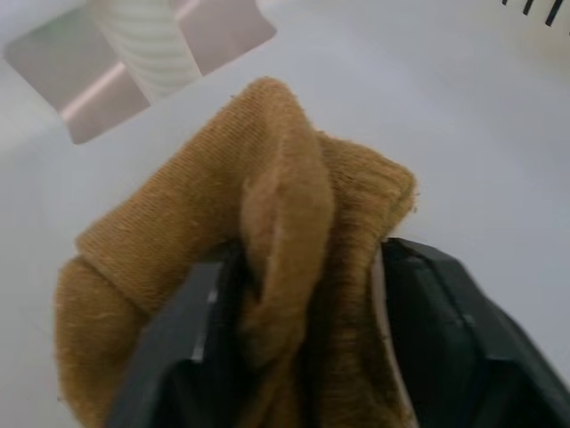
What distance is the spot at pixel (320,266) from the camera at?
7 centimetres
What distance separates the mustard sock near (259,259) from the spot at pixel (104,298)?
4 centimetres
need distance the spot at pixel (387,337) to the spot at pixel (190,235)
5 centimetres
